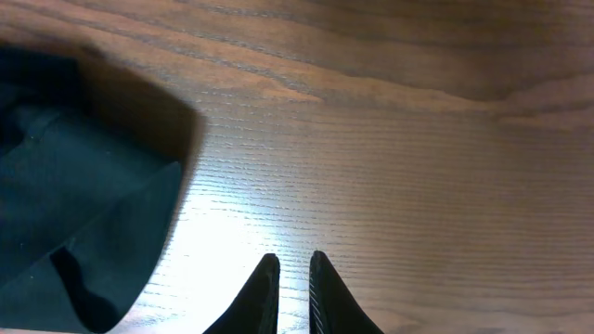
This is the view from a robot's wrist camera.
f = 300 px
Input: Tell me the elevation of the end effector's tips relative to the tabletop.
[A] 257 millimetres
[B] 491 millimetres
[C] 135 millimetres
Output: C
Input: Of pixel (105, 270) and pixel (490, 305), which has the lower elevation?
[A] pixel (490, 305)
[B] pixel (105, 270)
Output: A
